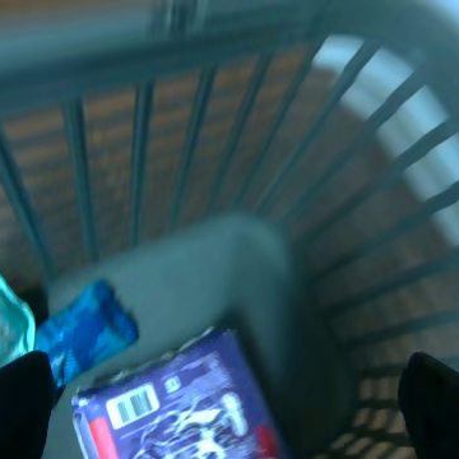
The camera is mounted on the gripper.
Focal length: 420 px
> How far does the arm still need to advance before the fingertips are even with the barcode near (x=135, y=403), in cm? Format: JSON
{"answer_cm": 13.5}
> What is the forward (approach-axis) distance from the jaw tips to the purple box near (x=184, y=409), in cm? Format: JSON
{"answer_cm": 13.6}
> how far left or right do the fingers have to go to be in line with the purple box near (x=184, y=409)
Use cm. Format: JSON Use signs: + is left.
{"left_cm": 2.8}
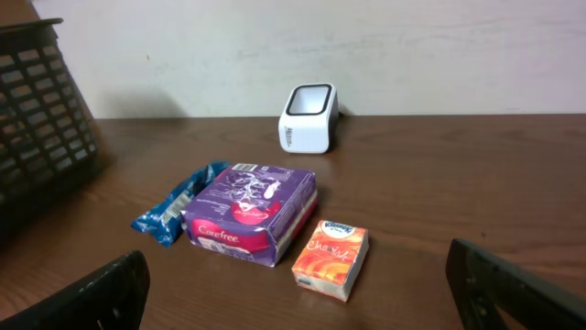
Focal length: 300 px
> How far does the arm still need to advance before the fingertips are even with the orange box near (x=326, y=267), in cm? Format: JSON
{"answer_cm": 13.5}
> What is the forward (approach-axis) distance from the jaw tips to the blue packet near (x=159, y=221), in cm? Format: JSON
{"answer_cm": 23.1}
> how far left or right do the fingers have to go to be in line with the orange box near (x=326, y=267)
Use cm. Format: JSON Use signs: + is left.
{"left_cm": -3.2}
